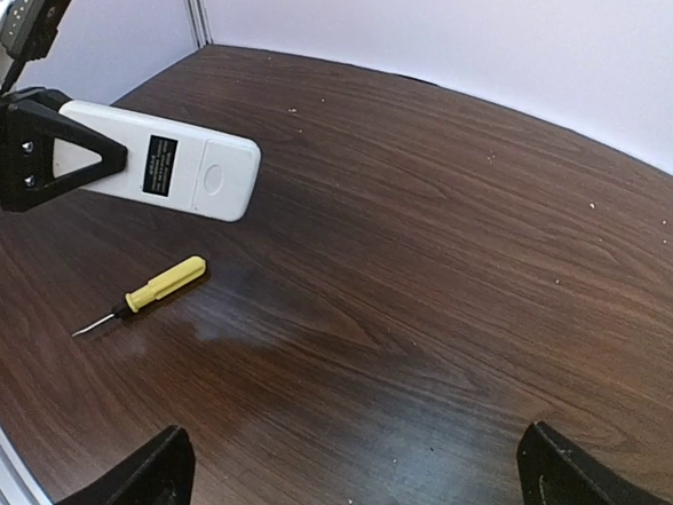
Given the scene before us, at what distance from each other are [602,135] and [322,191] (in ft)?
1.427

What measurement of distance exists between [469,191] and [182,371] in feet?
1.107

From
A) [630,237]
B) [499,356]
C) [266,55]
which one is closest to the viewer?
[499,356]

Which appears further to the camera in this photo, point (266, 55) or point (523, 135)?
point (266, 55)

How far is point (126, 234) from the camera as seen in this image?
0.392 metres

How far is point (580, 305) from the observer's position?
12.13 inches

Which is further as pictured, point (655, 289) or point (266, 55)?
point (266, 55)

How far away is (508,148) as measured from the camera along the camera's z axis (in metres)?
0.453

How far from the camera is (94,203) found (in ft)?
1.410

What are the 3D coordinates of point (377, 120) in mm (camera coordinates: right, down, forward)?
(54, -176, 498)

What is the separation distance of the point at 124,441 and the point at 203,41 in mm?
828

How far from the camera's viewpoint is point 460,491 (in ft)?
0.736

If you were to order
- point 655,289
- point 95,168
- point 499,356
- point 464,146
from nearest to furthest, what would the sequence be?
point 95,168 < point 499,356 < point 655,289 < point 464,146

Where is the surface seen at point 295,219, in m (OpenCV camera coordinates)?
(-0.041, -0.033, 0.391)

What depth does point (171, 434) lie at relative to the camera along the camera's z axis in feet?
0.283

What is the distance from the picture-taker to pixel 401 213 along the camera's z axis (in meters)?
0.388

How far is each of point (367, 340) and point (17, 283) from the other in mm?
410

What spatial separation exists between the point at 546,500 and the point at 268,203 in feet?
1.226

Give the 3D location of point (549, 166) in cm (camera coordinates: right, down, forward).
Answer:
(26.8, -10.8, 43.0)

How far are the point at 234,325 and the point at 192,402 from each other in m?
0.074

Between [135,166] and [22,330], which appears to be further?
[22,330]

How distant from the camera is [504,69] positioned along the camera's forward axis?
0.505 meters

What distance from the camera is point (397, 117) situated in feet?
1.651
